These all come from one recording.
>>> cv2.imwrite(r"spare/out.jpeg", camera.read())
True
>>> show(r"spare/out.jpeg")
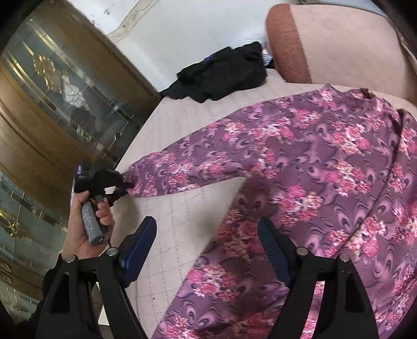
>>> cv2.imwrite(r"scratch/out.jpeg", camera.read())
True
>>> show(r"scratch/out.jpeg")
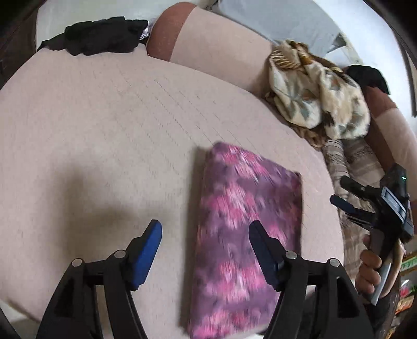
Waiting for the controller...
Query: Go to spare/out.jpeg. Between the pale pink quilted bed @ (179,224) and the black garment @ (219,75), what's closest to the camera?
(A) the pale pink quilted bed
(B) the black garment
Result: (A)
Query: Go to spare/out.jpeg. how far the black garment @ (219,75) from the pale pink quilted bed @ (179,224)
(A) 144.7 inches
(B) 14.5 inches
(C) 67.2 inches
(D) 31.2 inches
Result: (B)
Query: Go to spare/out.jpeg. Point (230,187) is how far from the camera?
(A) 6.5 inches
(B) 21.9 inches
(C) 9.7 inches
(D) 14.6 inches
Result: (C)
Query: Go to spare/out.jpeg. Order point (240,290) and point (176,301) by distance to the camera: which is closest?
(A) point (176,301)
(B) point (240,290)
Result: (B)
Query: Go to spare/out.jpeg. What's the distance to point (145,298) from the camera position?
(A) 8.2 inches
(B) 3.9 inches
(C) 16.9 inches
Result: (A)
